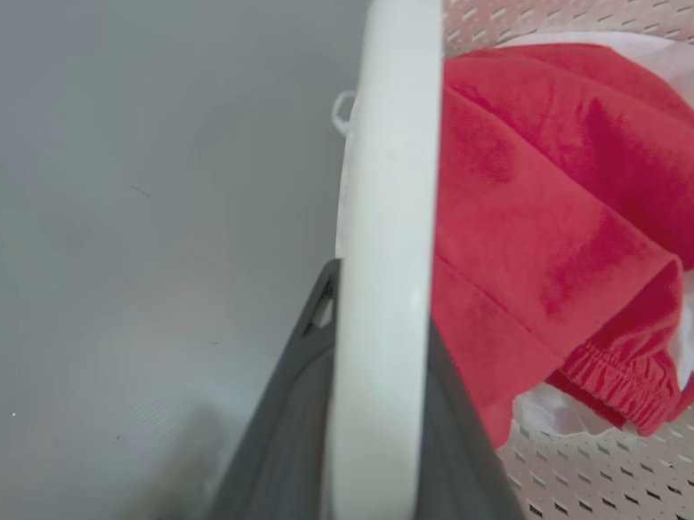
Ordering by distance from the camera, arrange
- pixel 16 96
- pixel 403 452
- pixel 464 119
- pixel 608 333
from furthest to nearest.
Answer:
pixel 16 96 > pixel 608 333 > pixel 464 119 > pixel 403 452

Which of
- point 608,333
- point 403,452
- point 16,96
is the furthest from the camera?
point 16,96

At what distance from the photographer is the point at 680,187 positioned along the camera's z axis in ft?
0.45

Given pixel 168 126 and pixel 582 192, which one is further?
pixel 168 126

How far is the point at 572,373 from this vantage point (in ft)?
0.49

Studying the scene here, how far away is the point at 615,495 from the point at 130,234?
24.0cm

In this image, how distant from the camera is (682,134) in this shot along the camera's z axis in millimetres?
131

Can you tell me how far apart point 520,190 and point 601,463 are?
0.15 meters

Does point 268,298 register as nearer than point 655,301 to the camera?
No

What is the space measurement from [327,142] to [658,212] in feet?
0.45

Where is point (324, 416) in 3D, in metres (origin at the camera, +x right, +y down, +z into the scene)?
(-0.003, 0.022, 0.063)

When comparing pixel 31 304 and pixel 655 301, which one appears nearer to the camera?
pixel 655 301

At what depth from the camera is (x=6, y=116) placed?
176 mm

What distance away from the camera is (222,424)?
21.7 centimetres

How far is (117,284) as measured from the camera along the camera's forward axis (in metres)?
0.20

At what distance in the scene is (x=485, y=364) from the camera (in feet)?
0.38

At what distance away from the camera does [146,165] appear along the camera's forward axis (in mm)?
190

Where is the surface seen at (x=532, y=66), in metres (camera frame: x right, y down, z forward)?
(0.056, -0.058, 0.128)

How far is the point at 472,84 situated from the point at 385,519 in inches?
4.41

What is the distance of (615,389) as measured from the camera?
150 mm

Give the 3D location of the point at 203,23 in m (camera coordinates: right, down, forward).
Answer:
(-0.063, -0.103, 0.186)

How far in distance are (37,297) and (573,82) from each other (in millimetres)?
225

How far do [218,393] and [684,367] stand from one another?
0.686 ft
